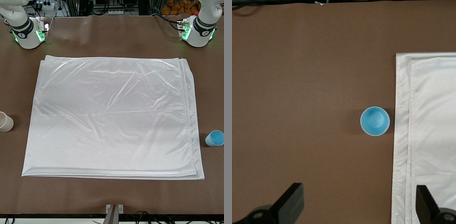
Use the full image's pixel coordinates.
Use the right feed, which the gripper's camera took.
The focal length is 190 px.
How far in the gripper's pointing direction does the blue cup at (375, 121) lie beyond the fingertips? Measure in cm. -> Around 42.0 cm
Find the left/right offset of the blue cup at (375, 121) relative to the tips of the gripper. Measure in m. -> Right: 0.019 m
